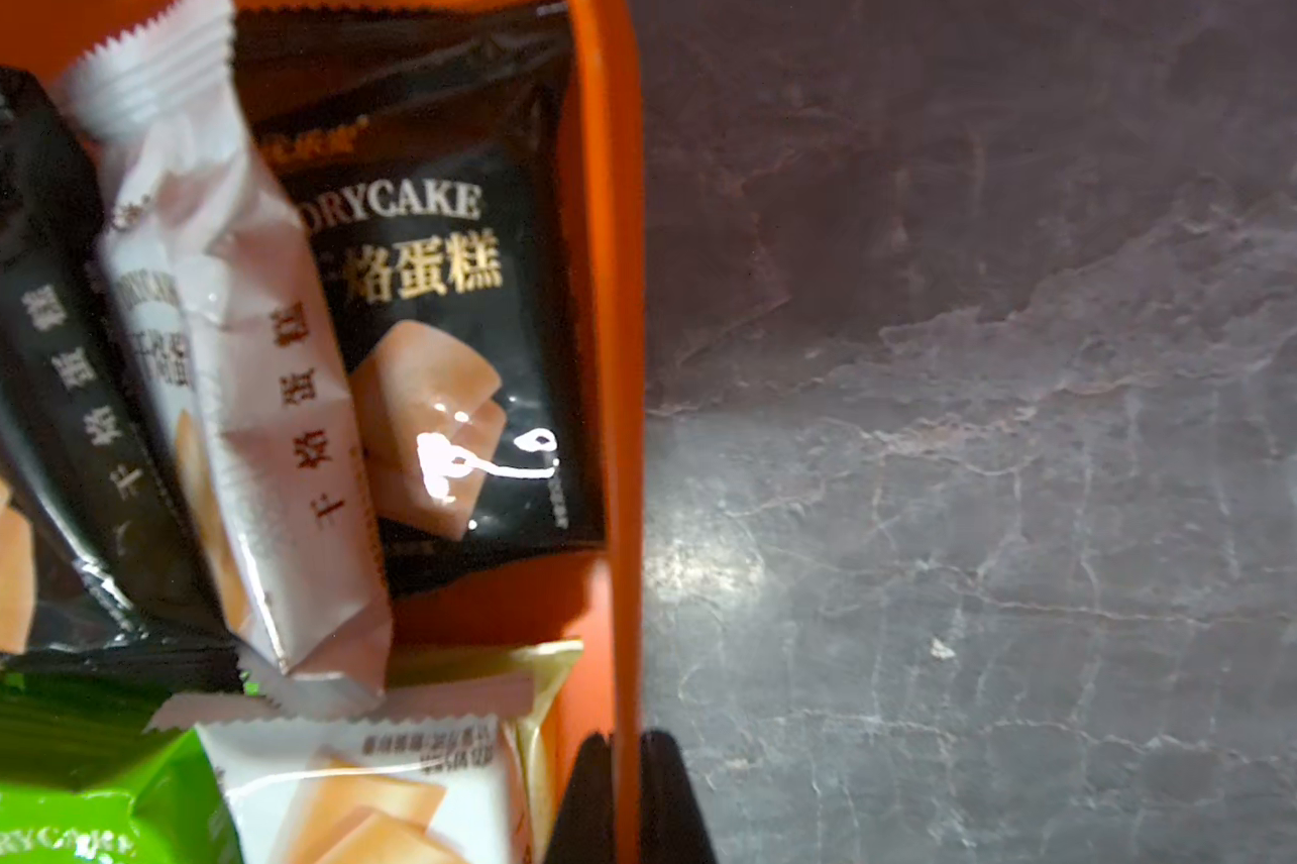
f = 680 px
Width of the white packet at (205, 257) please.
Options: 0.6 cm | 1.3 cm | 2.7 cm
2.7 cm

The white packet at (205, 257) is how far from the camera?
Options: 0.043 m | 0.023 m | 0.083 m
0.083 m

